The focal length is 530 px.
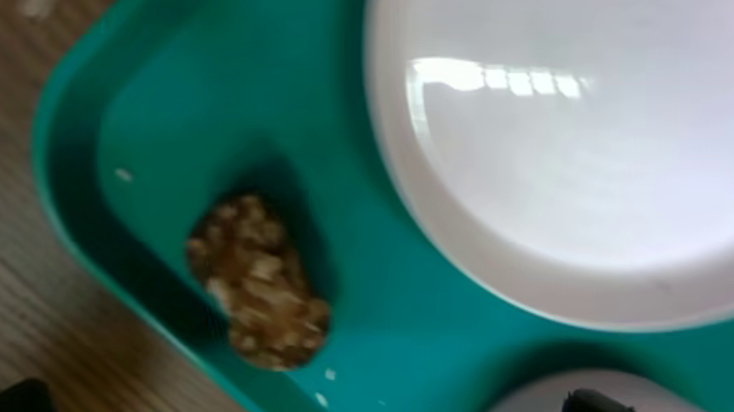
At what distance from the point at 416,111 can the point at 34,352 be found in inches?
6.60

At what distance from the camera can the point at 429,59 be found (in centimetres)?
16.9

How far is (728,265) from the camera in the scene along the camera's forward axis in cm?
20.5

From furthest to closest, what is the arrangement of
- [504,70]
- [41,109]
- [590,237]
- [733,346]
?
[733,346] → [590,237] → [504,70] → [41,109]

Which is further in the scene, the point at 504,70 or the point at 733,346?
the point at 733,346

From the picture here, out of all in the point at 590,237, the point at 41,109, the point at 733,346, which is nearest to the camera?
the point at 41,109

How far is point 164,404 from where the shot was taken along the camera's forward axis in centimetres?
20.1

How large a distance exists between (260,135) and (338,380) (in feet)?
0.331

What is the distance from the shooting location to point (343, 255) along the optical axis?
0.190 m

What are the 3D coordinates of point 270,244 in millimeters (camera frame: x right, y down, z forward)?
(-30, 12, 160)

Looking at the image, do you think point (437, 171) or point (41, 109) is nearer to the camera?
point (41, 109)

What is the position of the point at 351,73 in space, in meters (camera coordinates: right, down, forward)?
(-0.005, -0.042, 0.171)

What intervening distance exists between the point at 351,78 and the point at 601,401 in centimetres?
11.8

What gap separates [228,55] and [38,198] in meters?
0.083

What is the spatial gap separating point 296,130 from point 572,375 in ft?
0.464

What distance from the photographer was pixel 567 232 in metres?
0.195

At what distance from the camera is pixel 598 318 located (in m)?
0.191

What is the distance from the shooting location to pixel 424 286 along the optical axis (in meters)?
0.198

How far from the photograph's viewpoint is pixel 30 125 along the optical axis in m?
0.164

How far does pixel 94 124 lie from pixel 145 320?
0.075 metres

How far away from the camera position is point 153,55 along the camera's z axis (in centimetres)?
16.1

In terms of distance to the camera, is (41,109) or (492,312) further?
(492,312)

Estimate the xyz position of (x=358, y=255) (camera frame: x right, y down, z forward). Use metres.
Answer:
(-0.004, 0.018, 0.191)
